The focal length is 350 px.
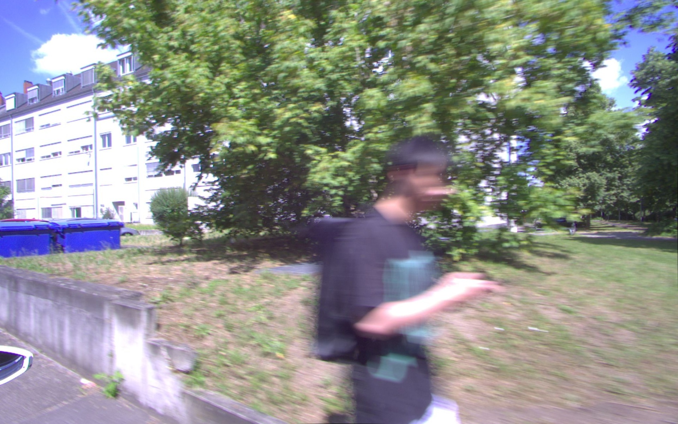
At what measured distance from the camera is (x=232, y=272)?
438cm

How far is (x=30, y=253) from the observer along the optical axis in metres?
5.91

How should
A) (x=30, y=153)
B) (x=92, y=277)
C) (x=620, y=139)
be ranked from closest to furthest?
(x=92, y=277)
(x=620, y=139)
(x=30, y=153)

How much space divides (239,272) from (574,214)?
4.29 metres

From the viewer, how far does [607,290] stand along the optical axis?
419cm

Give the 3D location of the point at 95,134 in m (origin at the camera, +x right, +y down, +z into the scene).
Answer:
(-22.16, -7.35, 31.49)

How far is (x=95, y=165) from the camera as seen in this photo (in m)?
31.5

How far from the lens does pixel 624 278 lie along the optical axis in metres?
4.72

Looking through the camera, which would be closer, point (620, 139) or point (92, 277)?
point (92, 277)

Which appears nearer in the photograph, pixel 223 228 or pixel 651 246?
pixel 223 228

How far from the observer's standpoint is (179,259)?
5.55 m

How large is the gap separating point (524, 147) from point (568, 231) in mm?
2039

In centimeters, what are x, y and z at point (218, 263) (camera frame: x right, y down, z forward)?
(-174, 62, 500)

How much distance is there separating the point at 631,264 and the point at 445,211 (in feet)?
21.3

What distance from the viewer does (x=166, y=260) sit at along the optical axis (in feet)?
17.7

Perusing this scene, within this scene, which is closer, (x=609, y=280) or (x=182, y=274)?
(x=182, y=274)

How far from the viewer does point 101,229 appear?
25.6 ft

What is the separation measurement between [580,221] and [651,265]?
298cm

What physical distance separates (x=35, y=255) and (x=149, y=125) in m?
3.44

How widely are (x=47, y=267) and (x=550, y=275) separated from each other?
6.84 meters

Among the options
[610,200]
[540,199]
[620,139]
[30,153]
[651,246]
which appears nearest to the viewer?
[540,199]

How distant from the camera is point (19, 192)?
3842 cm

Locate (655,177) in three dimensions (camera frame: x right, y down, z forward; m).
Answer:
(15.12, -1.89, 16.56)
